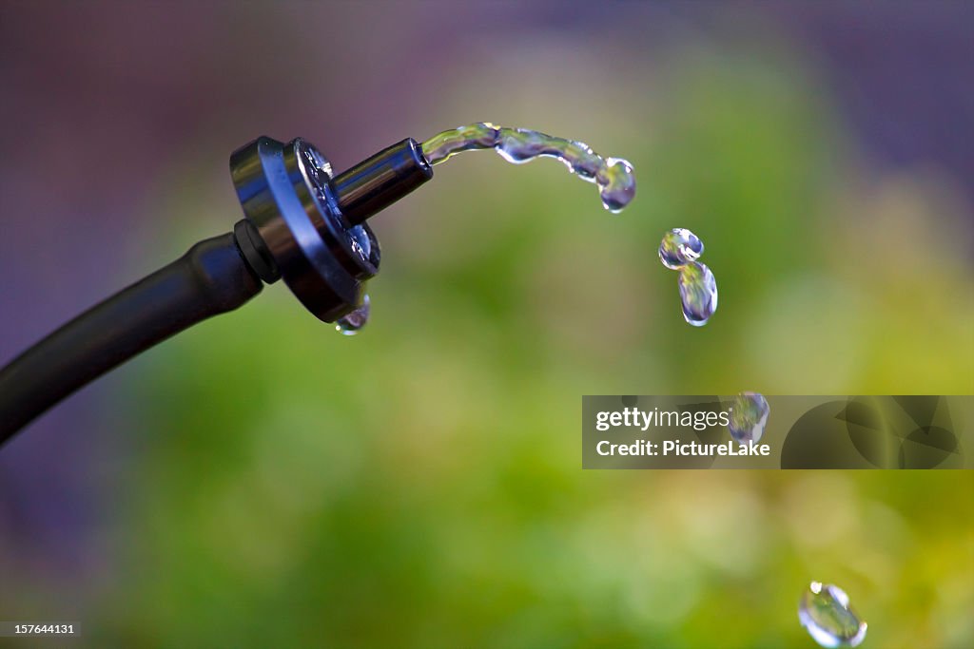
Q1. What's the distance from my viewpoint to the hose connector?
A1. Around 0.147m.

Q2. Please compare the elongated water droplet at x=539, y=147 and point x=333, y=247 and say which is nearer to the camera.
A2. Point x=333, y=247.

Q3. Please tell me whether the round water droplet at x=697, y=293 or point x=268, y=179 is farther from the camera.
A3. The round water droplet at x=697, y=293.

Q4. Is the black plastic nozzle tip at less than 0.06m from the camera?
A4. No.

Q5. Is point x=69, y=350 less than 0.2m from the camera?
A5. Yes.

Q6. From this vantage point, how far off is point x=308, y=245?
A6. Around 0.145m.

